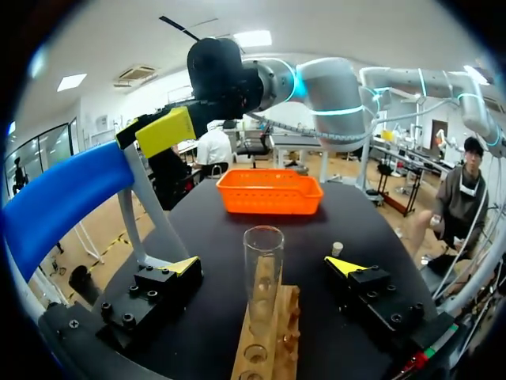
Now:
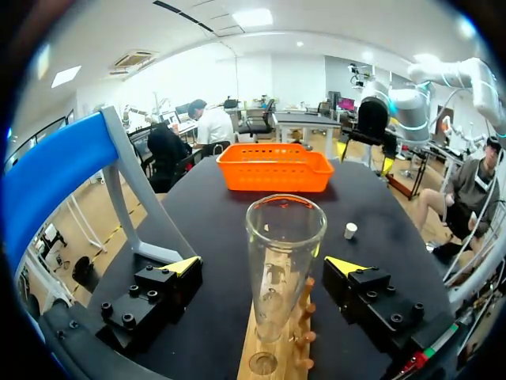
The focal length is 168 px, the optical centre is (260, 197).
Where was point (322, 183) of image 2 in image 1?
[312, 206]
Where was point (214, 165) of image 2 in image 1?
[214, 189]
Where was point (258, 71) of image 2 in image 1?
hidden
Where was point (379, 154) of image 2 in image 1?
[374, 173]
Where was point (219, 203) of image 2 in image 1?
[218, 224]
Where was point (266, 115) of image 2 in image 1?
[263, 137]
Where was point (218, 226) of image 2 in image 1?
[218, 244]
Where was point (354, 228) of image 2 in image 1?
[340, 246]
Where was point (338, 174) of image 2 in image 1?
[328, 197]
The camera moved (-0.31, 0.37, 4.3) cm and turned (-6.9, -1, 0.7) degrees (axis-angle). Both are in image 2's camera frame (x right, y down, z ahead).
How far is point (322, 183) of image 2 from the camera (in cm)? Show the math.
In image 1: (312, 206)
Lens distortion: small
Without the rotation = (312, 206) rotated by (6.9, 1, -0.7) degrees = (315, 185)
Shift in x = 315 − 322 = -7 px, too small to triangulate
Estimated depth ≈ 40.5 cm
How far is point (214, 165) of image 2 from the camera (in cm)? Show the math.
In image 1: (214, 189)
Lens distortion: small
Without the rotation = (214, 189) rotated by (6.9, 1, -0.7) degrees = (216, 169)
Shift in y = 169 − 165 = 4 px, too small to triangulate
Estimated depth ≈ 61.1 cm
